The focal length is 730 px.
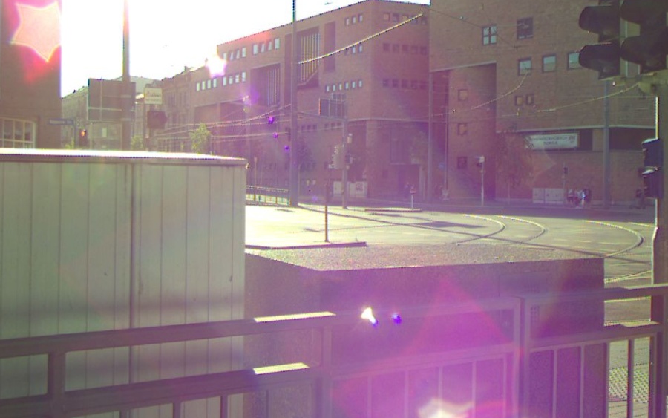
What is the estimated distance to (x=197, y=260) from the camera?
43.9ft

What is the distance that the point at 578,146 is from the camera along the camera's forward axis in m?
64.9

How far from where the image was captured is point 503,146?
205 feet

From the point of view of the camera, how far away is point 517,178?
63315 millimetres

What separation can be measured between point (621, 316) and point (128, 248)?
33.0 feet

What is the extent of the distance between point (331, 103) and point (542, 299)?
36067 millimetres

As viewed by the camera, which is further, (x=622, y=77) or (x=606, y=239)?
(x=606, y=239)

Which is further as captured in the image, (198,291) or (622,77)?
(198,291)

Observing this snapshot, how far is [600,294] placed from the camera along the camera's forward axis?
10399 mm

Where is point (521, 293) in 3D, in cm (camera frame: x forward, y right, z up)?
(1022, 256, -111)

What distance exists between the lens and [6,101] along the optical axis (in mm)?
26085

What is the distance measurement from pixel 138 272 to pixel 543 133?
60562 mm

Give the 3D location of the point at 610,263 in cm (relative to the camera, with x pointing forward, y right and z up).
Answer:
(1399, 516, -96)

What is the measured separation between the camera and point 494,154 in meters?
63.0

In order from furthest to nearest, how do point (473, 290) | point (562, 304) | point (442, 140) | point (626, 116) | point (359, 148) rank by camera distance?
point (359, 148) → point (442, 140) → point (626, 116) → point (473, 290) → point (562, 304)

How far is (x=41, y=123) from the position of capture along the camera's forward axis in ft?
87.9

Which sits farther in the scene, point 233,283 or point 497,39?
point 497,39

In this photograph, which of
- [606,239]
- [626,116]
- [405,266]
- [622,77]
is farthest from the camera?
[626,116]

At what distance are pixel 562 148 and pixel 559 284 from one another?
2275 inches

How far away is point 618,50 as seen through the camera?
17.2 ft

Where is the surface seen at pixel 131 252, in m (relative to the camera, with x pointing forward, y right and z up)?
(14.28, -4.01, -0.82)

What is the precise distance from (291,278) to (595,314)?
14.7ft

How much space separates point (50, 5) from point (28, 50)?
6.07ft
